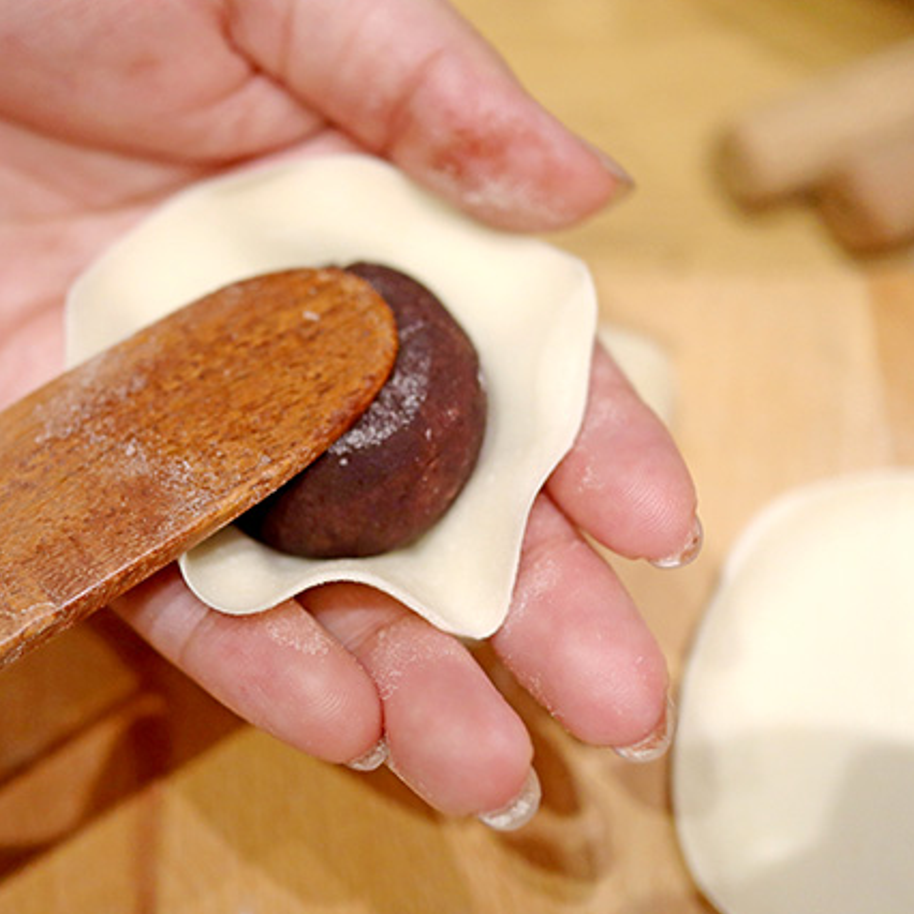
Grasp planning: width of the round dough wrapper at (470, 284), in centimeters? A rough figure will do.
5 cm.
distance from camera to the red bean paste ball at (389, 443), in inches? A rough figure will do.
6 in.
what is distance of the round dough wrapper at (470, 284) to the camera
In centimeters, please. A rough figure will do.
17 cm.
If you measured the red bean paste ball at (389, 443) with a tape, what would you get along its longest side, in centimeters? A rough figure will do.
3 cm.
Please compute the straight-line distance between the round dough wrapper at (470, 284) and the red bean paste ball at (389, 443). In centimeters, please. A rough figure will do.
3 cm.
